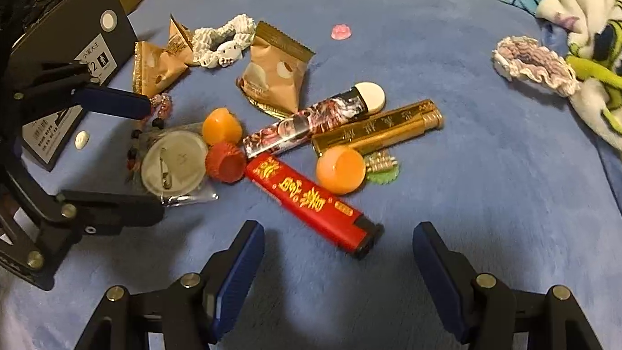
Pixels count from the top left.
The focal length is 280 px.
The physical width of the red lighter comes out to 0.019 m.
